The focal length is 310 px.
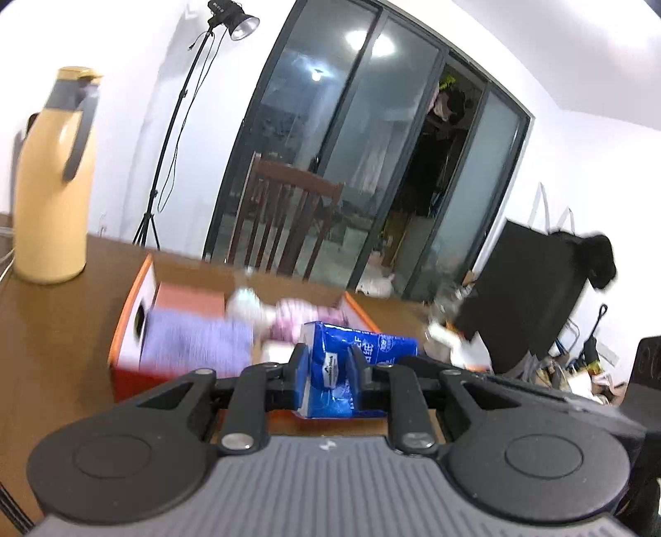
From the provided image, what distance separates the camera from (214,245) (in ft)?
6.414

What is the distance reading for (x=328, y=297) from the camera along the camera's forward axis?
51.9 centimetres

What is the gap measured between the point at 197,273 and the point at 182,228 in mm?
1555

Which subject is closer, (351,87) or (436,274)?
(351,87)

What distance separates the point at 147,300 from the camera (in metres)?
0.346

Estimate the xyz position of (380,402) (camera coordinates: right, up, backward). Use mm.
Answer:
(17, -42, -96)

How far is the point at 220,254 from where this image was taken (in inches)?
79.92

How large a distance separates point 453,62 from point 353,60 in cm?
89.3

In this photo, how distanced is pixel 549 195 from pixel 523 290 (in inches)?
106.07

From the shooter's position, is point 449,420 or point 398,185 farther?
point 398,185

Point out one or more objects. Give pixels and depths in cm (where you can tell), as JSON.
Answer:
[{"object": "yellow thermos jug", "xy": [52, 178]}, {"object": "blue tissue pack", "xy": [355, 351]}, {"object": "light stand", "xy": [173, 119], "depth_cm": 132.7}, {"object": "folded purple towel", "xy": [194, 345], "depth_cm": 31.3}, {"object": "wooden chair", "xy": [297, 231], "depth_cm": 154.9}, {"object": "table", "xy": [54, 351]}]

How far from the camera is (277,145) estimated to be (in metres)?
1.869

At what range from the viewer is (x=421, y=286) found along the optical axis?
2.696m

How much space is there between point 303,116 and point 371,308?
1.616 m

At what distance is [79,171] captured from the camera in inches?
11.73

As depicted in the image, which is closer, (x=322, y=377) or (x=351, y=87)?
(x=322, y=377)

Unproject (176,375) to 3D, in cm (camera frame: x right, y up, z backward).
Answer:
(-12.6, -8.1, -22.2)

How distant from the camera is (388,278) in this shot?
2.769 metres
